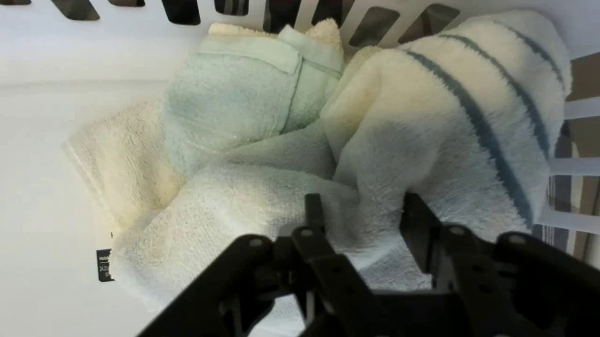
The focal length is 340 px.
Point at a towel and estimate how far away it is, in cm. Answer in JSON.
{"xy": [130, 153], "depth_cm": 25.2}
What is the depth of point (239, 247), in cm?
11.4
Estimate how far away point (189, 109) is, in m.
0.23
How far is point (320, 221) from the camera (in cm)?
13.6
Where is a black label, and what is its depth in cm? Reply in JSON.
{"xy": [103, 279], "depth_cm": 27.1}
